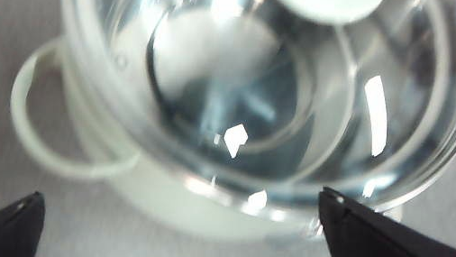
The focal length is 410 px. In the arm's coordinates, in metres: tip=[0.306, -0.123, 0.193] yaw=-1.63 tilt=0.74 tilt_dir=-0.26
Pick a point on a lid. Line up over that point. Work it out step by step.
Lid: at (269, 95)
Spot straight below the gripper: (138, 245)
Gap right in the image ≈ 0.106 m
Gap up in the image ≈ 0.123 m
Image right, in the arm's axes = (cos(yaw), sin(yaw)) = (cos(-1.63), sin(-1.63)) = (-0.059, -0.998)
Image up, in the arm's axes = (-sin(yaw), cos(yaw)) = (0.998, -0.059)
Move = gap right × image right + gap up × image up = 0.106 × (-0.059, -0.998) + 0.123 × (0.998, -0.059) = (0.117, -0.113) m
Goal = tip + move = (0.306, -0.123) + (0.117, -0.113) = (0.423, -0.236) m
Length of the move = √(0.117² + (-0.113)²) = 0.163 m
Lined up before moving (within 0.02 m)? 0.163 ≥ 0.02, so no
